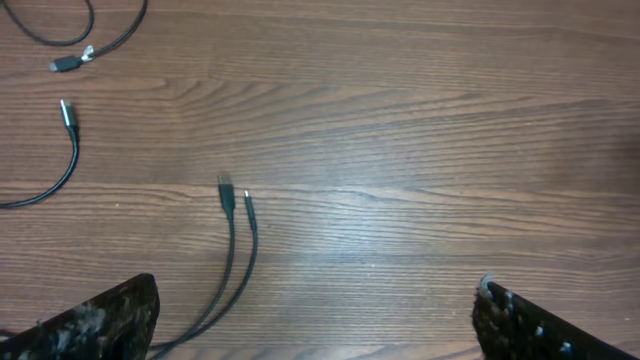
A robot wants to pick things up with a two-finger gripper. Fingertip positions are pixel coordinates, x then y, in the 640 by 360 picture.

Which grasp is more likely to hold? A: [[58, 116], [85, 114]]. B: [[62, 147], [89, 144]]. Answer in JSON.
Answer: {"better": "A", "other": "misses"}

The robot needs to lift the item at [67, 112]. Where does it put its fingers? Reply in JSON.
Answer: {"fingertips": [[56, 122], [87, 118]]}

